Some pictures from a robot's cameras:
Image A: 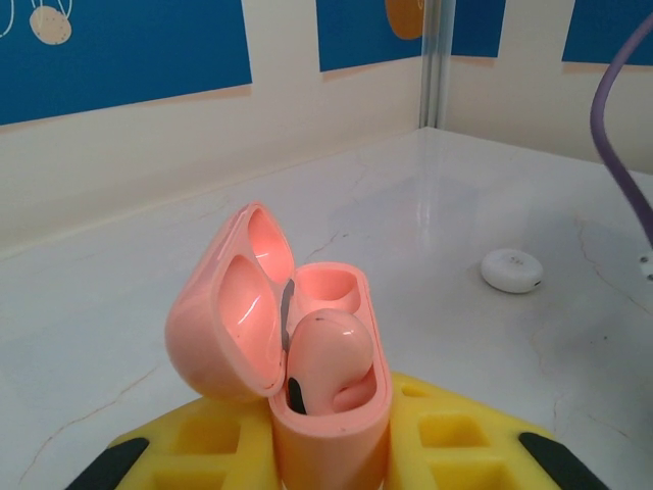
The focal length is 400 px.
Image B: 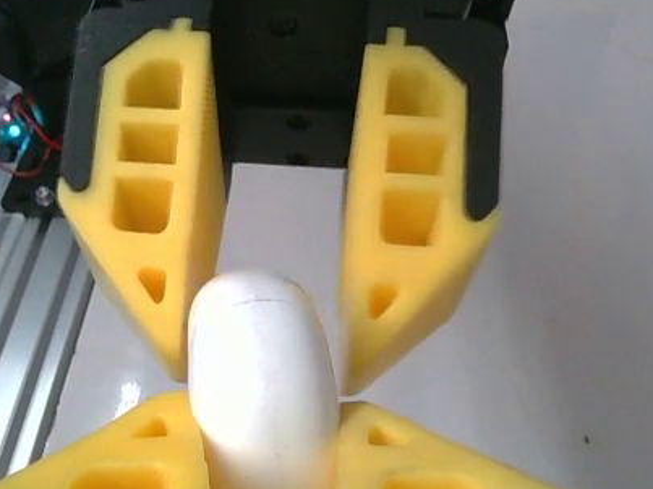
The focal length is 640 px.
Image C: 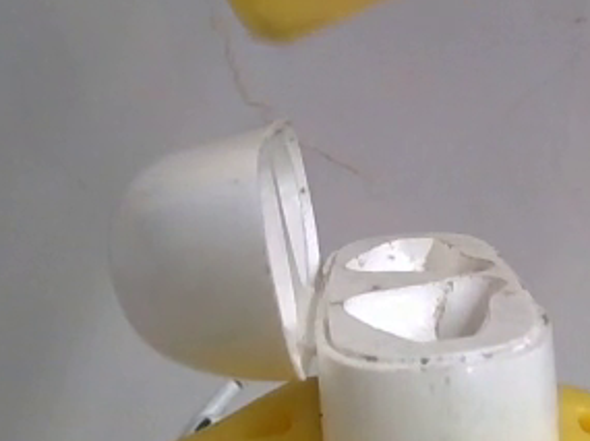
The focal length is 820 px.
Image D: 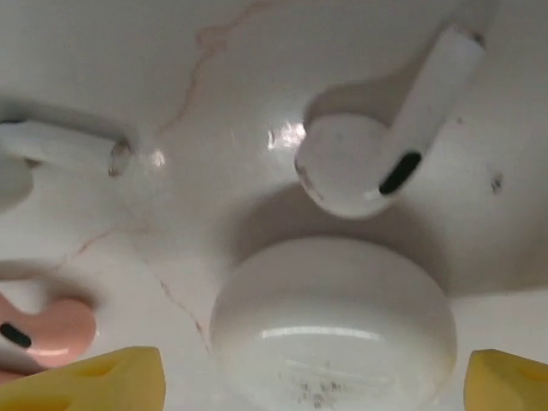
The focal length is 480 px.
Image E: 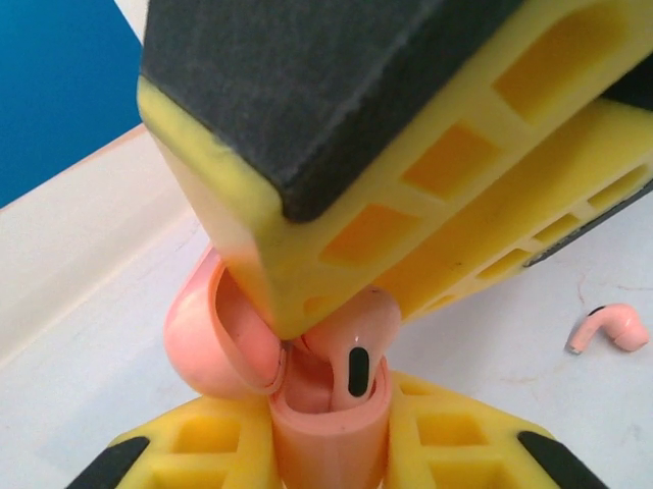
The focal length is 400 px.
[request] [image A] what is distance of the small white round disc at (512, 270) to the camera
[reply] 33.2 cm
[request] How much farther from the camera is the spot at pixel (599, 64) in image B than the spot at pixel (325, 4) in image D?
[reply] 45.1 cm
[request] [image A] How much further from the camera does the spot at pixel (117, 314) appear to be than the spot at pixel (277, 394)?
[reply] 26.9 cm
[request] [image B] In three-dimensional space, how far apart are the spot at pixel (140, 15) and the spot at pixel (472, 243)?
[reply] 7.9 cm
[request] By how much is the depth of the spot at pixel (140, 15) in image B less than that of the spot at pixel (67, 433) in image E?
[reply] 17.1 cm
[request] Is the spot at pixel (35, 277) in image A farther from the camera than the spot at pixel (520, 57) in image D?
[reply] Yes
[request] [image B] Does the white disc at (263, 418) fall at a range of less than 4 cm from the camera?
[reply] No
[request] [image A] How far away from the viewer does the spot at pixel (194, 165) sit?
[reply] 56.9 cm
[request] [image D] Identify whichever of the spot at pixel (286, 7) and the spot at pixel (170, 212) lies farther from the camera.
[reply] The spot at pixel (170, 212)
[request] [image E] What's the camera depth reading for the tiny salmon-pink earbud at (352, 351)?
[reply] 6.6 cm
